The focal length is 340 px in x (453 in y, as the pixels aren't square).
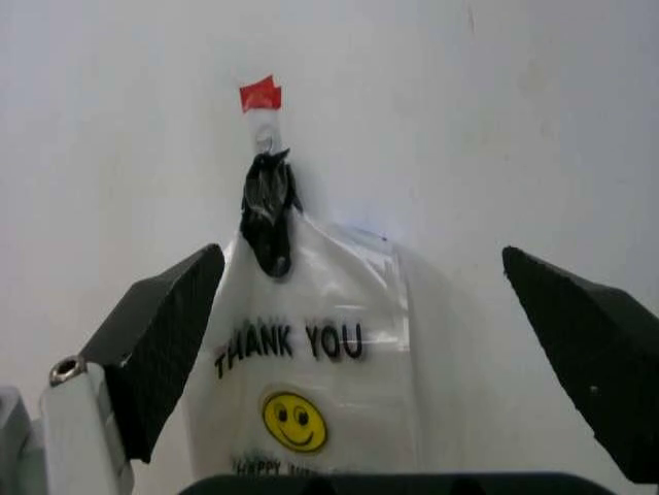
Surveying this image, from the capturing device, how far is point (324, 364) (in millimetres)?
408

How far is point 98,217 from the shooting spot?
544 mm

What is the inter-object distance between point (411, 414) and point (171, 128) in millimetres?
434

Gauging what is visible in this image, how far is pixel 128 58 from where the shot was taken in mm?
495

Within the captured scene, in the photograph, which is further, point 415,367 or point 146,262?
point 146,262

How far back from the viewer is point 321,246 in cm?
40.4

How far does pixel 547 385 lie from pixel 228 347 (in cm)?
39.0

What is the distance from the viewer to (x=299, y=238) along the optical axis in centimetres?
41.5

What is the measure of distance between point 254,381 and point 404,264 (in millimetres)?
244

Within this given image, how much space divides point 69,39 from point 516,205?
0.668 m

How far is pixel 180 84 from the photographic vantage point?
475 mm

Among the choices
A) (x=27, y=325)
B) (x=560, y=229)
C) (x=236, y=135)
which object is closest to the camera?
(x=560, y=229)

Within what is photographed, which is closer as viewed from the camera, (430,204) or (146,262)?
(430,204)

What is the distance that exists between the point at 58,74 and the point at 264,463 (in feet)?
1.848

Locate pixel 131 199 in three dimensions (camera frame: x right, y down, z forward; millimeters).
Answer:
(-306, -61, 521)

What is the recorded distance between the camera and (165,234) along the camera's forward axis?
1.669ft

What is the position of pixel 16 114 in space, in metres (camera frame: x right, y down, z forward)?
(-0.532, -0.176, 0.570)

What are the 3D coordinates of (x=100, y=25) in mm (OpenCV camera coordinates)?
(-343, -257, 502)

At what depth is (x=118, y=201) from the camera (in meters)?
0.528

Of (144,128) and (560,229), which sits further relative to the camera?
(144,128)

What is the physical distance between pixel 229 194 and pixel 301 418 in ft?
0.813

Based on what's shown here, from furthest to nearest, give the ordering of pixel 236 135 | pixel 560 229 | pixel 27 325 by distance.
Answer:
pixel 27 325 → pixel 236 135 → pixel 560 229

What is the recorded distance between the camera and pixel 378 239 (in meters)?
0.402
